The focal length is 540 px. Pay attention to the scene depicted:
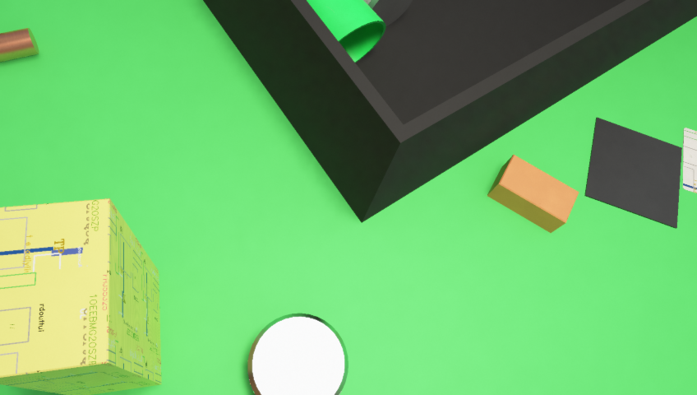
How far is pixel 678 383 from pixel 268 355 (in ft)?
1.319

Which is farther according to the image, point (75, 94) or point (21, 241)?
point (75, 94)

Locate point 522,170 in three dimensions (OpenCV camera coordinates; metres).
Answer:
(0.180, -0.028, 0.560)

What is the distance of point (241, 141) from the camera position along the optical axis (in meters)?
0.563

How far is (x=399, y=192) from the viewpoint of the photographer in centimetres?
53.7

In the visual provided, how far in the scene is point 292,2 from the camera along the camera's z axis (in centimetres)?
42.8

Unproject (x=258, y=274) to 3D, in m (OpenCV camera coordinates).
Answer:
(-0.085, 0.073, 0.512)

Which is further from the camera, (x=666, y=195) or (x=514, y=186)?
(x=666, y=195)

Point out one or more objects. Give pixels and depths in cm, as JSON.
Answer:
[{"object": "tile", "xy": [634, 173], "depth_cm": 61.8}, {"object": "block", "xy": [533, 194], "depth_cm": 55.1}]

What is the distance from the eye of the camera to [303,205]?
1.792 ft

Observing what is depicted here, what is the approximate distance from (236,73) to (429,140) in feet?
0.861

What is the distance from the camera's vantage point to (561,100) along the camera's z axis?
2.118 ft

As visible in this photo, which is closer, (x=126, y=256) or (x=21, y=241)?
(x=21, y=241)

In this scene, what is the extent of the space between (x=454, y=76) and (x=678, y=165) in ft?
0.920

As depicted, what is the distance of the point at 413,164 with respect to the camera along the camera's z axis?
1.555 ft

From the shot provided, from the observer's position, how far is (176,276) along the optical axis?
1.642 ft

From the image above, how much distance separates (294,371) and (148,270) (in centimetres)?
14.7

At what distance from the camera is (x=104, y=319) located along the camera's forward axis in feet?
1.020
